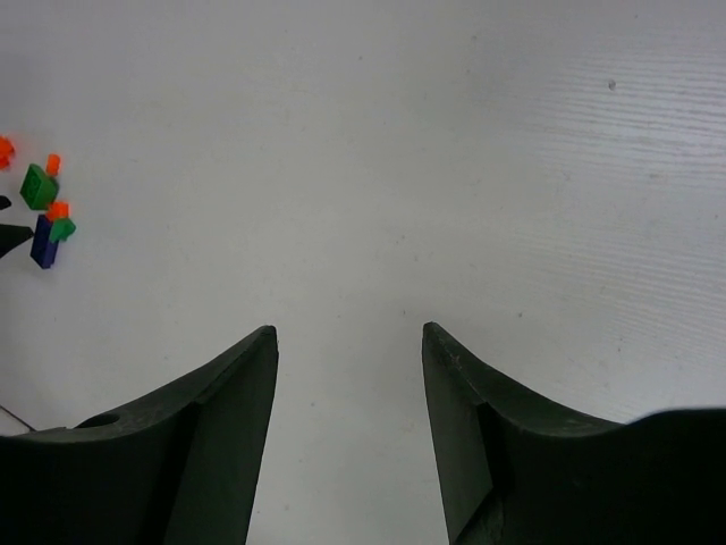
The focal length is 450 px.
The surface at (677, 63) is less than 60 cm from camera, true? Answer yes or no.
yes
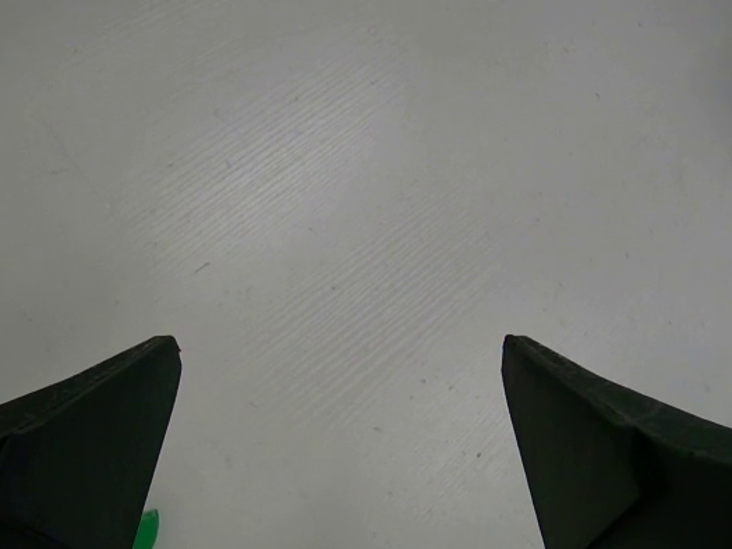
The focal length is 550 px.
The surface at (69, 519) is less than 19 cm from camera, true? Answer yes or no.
yes
